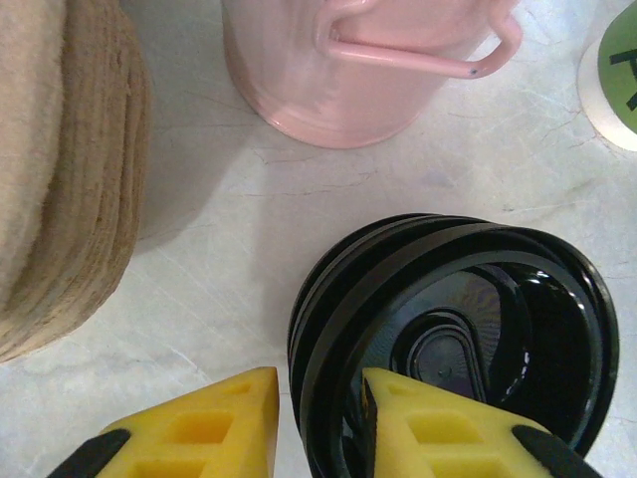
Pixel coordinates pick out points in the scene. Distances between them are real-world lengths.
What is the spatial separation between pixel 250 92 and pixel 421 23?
8.4 cm

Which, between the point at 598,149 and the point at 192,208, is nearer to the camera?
the point at 192,208

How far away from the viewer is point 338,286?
0.099m

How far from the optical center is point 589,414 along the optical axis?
11.0cm

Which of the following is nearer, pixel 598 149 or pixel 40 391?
pixel 40 391

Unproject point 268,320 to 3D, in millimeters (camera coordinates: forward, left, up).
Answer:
(148, 17, -30)

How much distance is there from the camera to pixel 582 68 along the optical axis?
178mm

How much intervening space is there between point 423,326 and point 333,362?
0.037 metres

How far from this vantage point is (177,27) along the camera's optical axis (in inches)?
6.18

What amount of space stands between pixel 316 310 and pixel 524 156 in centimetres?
12.9

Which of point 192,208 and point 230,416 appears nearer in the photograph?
point 230,416

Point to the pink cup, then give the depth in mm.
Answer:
[338,80], 109 mm

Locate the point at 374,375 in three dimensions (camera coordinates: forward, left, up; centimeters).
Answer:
(8.4, -1.3, -2.9)

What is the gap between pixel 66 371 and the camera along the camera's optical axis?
137 mm

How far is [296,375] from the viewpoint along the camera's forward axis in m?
0.103

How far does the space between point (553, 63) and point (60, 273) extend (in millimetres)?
212

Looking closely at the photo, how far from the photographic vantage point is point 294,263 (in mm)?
152

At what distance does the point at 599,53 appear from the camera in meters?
0.167
